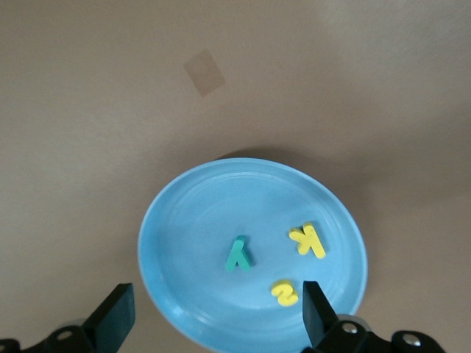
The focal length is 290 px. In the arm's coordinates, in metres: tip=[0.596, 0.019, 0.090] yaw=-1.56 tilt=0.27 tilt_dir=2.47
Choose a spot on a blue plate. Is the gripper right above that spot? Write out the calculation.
Blue plate: at (226, 198)
Going straight down, the gripper lands at: (244, 217)
Offset right in the image ≈ -0.016 m
Offset up in the image ≈ 0.018 m
Image right, in the arm's axes = (cos(yaw), sin(yaw)) = (cos(-1.56), sin(-1.56)) = (0.011, -1.000)
Image up, in the arm's axes = (-sin(yaw), cos(yaw)) = (1.000, 0.011)
Move = offset right × image right + offset up × image up = -0.016 × (0.011, -1.000) + 0.018 × (1.000, 0.011) = (0.018, 0.016) m
New position = tip + move = (0.596, 0.019) + (0.018, 0.016) = (0.614, 0.035) m
Distance to move = √(0.018² + 0.016²) = 0.024 m
Lined up (within 0.02 m)? 0.024 ≥ 0.02, so no
